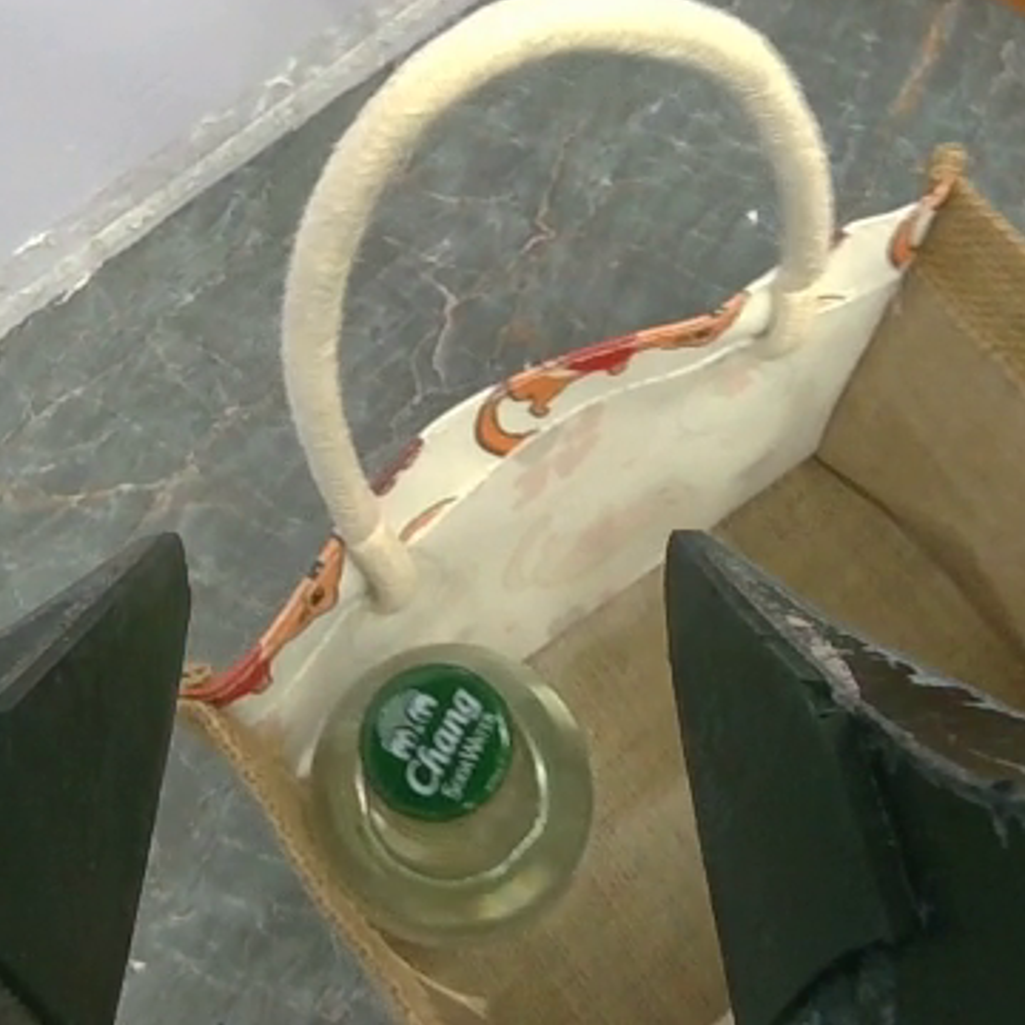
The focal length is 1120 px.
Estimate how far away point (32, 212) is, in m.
0.403
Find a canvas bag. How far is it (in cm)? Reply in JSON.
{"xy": [906, 422], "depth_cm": 30.9}
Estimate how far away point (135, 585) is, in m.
0.124
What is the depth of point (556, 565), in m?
0.328
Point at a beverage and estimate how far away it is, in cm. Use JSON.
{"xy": [451, 801], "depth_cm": 18.6}
